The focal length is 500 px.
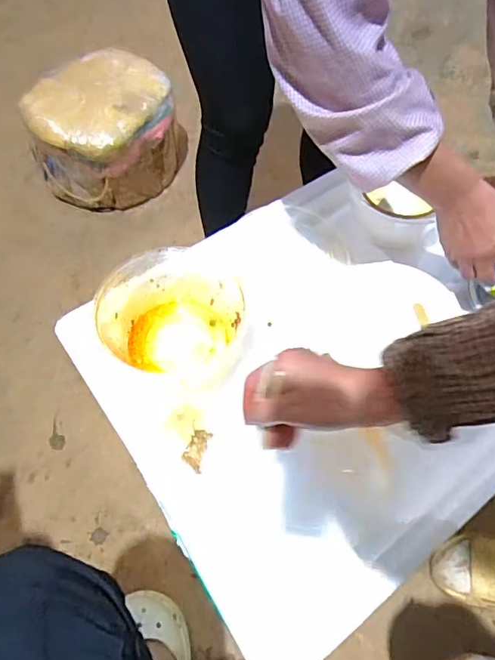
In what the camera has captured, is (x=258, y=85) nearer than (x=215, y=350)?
No

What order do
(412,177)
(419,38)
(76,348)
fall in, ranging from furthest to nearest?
(419,38), (76,348), (412,177)

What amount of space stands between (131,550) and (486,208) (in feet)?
2.546

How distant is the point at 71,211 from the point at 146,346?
31.66 inches

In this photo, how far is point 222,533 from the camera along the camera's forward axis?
531 mm

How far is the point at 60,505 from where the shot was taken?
0.922 metres

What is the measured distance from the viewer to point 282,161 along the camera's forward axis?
1434 millimetres

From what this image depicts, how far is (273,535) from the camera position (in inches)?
20.84

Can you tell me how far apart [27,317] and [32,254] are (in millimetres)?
181

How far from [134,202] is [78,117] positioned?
9.64 inches

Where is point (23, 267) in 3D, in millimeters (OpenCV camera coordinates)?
(-538, -150, 1194)

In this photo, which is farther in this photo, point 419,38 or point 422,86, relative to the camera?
point 419,38

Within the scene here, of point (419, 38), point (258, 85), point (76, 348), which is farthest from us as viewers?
point (419, 38)

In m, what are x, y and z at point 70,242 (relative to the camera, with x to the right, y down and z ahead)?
(-0.447, -0.221, 1.257)

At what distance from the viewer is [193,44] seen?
2.379 feet

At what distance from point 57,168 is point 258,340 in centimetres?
82.1

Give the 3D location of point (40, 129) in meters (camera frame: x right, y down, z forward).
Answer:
(-0.466, -0.452, 1.115)

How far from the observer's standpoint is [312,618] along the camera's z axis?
1.536 ft

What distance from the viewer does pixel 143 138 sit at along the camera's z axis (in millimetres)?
1140

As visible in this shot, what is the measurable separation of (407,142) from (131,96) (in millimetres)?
900

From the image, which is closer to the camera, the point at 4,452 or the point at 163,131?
the point at 4,452

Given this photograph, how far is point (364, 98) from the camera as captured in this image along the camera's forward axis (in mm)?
439

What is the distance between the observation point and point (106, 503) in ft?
3.029
